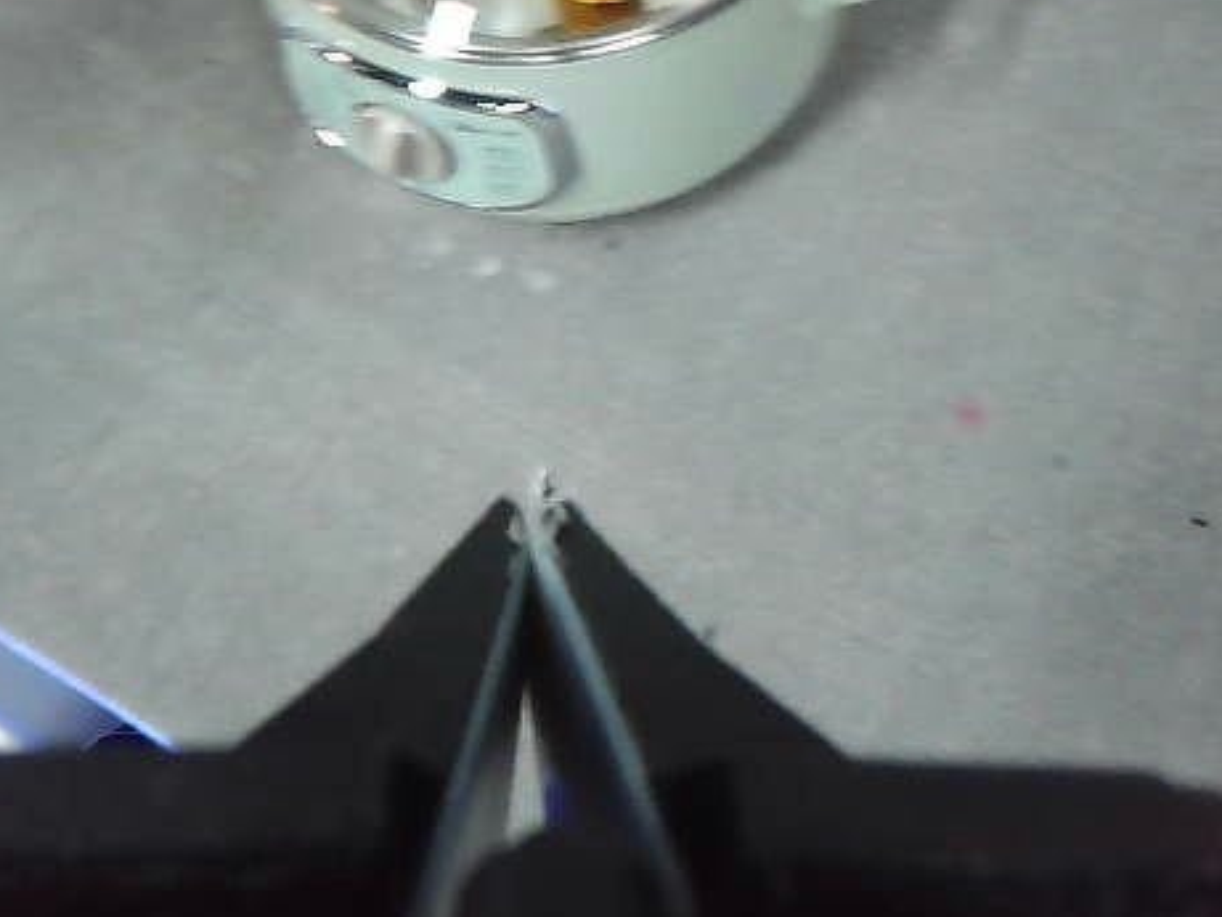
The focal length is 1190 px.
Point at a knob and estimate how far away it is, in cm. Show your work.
Pixel: (396, 144)
Opposite edges: (352, 123), (450, 171)
Apparent size = √((450 − 352)² + (171 − 123)²) = 109 px
True size ≈ 4.0 cm
Depth = focal length × true size ÷ apparent size = 1190 × 4.0 ÷ 109 = 43.7 cm
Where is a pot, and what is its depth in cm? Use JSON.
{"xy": [444, 64], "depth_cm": 39.9}
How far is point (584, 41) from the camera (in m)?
0.388
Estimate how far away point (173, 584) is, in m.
0.466
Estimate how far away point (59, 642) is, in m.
0.461
